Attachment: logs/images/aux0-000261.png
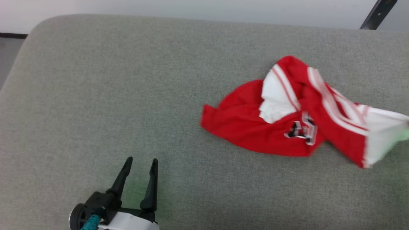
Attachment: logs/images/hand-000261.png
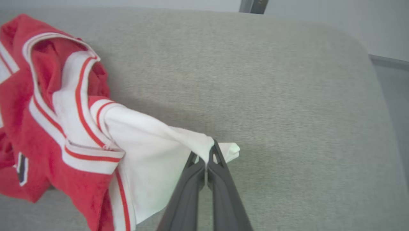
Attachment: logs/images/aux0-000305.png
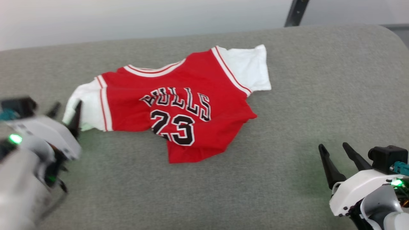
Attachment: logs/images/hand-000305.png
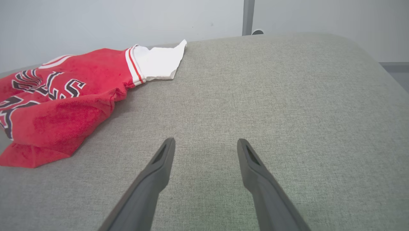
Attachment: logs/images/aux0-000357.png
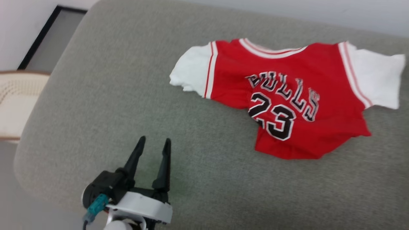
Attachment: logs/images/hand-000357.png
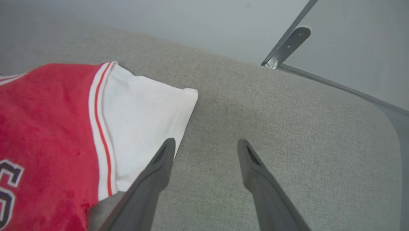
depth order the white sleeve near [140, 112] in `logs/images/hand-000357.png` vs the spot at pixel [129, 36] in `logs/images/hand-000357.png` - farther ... the spot at pixel [129, 36] in `logs/images/hand-000357.png`
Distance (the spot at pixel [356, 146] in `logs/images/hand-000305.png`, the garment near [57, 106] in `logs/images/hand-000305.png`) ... 13.8 inches
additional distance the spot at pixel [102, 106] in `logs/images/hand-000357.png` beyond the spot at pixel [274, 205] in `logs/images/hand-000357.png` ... 4.9 inches
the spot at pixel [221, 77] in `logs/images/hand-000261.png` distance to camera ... 8.6 inches
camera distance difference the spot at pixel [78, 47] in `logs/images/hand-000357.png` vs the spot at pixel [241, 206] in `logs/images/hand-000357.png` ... 1.4 inches
